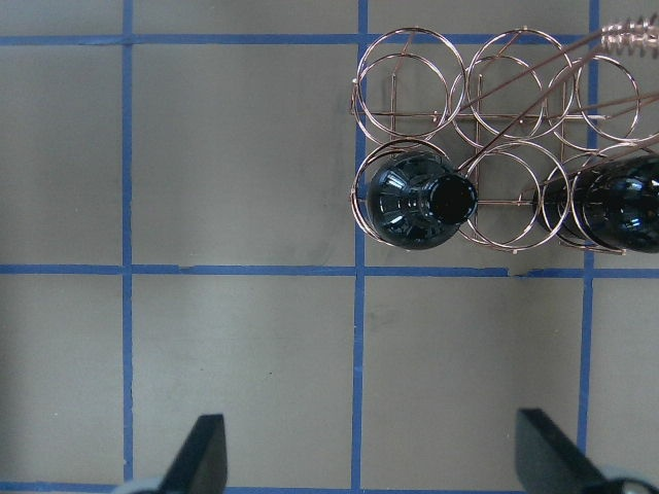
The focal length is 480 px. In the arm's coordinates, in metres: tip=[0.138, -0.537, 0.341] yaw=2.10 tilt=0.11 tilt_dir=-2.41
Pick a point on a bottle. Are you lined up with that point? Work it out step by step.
Bottle: pixel (419, 201)
Going straight down, the gripper lands at: (352, 306)
Gap right in the picture ≈ 0.034 m
Gap up in the picture ≈ 0.084 m
Picture right, in the arm's axes = (cos(yaw), sin(yaw)) = (cos(2.10), sin(2.10)) = (-0.505, 0.863)
Picture up, in the arm's axes = (-sin(yaw), cos(yaw)) = (-0.863, -0.505)
Move = gap right × picture right + gap up × picture up = 0.034 × (-0.505, 0.863) + 0.084 × (-0.863, -0.505) = (-0.090, -0.013) m
Target = tip + move = (0.138, -0.537) + (-0.090, -0.013) = (0.048, -0.550) m
Distance to move = √((-0.090)² + (-0.013)²) = 0.091 m
Lined up (within 0.02 m)? 0.091 ≥ 0.02, so no
